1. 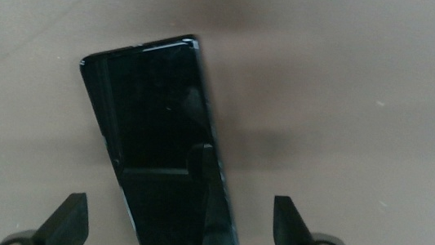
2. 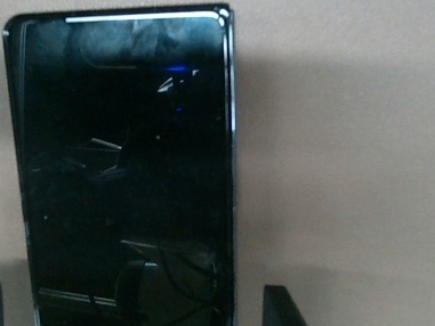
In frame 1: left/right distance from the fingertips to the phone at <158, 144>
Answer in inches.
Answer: Left 0.7 inches
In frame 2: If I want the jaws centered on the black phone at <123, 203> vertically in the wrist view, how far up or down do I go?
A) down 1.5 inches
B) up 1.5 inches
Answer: B
